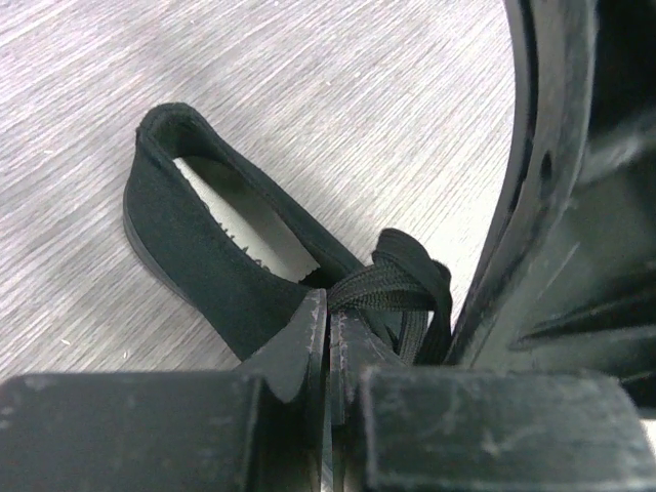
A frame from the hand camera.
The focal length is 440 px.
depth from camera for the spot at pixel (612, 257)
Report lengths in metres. 0.08
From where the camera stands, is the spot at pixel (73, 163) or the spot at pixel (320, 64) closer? spot at pixel (73, 163)
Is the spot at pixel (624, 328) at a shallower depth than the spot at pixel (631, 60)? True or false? false
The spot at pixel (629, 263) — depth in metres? 0.08
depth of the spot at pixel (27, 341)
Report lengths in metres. 0.19
